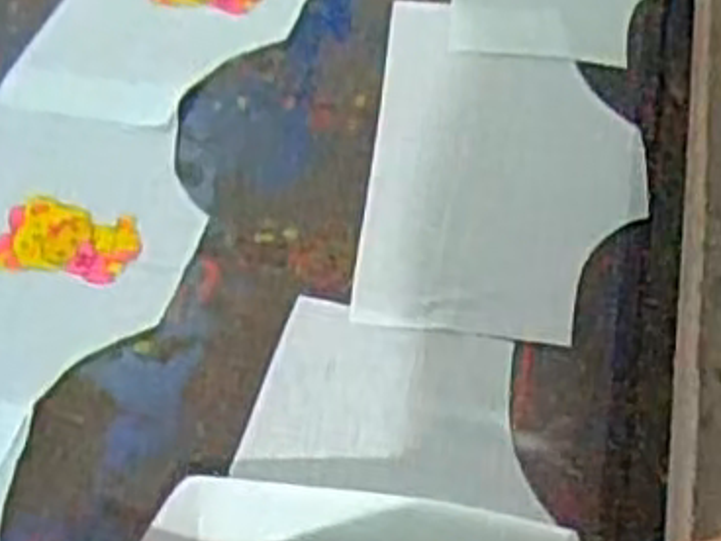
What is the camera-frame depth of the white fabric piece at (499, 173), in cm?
81.5
